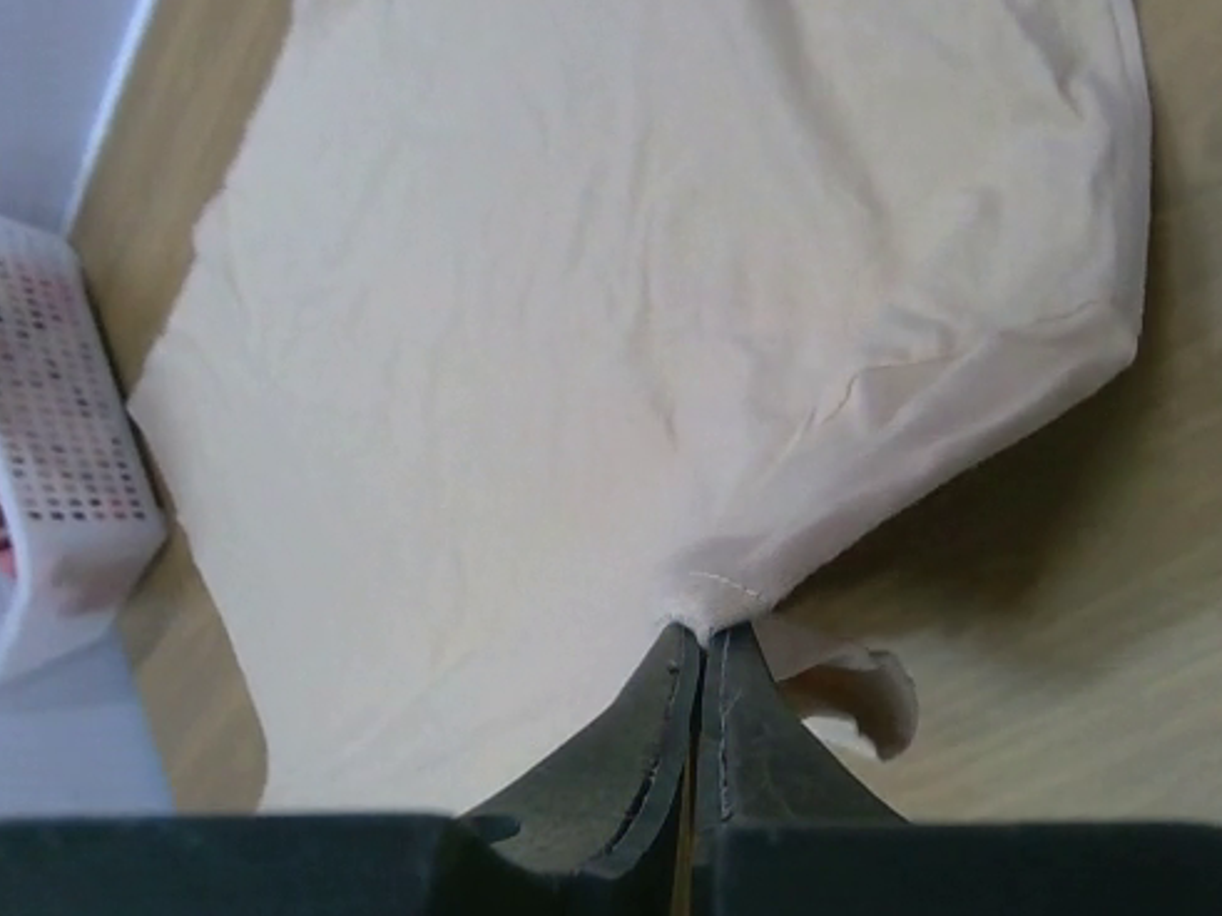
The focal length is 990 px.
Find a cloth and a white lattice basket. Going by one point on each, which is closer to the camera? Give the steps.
Cloth: pixel (643, 245), depth ≈ 39.1 cm
White lattice basket: pixel (83, 518), depth ≈ 66.1 cm
Compare the depths: 39.1 < 66.1
Closer: cloth
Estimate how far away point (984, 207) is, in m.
0.299
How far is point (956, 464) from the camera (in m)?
0.274
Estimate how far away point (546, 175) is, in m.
0.421
